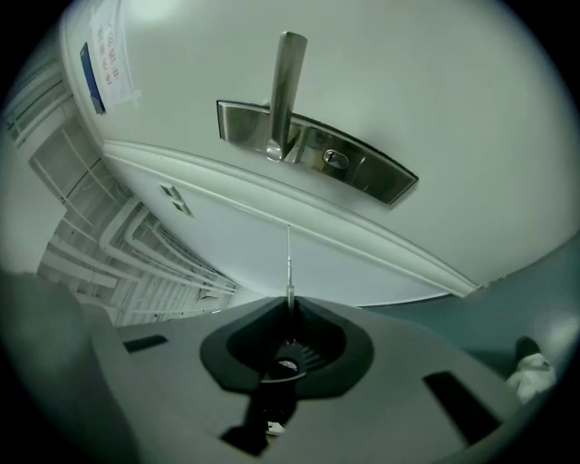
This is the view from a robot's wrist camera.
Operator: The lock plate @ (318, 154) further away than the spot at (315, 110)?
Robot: yes
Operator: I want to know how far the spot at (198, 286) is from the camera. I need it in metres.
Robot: 2.364m
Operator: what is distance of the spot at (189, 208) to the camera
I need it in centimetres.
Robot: 53.9cm
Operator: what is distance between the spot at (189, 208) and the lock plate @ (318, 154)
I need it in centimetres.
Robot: 61.7cm
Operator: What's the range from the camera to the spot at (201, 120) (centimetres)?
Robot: 18.5cm
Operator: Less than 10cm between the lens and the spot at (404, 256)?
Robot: no
